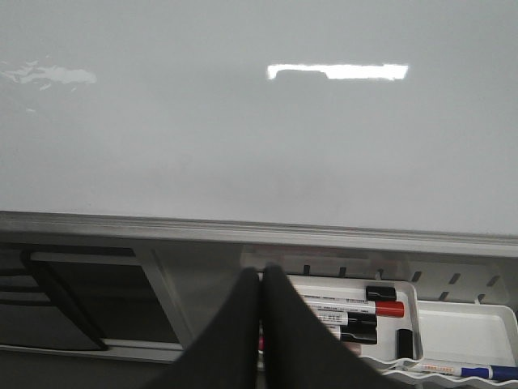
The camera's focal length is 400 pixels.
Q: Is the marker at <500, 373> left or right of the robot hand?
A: right
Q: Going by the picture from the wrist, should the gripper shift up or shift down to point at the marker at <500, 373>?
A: down
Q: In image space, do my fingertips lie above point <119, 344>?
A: yes
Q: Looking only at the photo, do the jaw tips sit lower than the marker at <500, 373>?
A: no
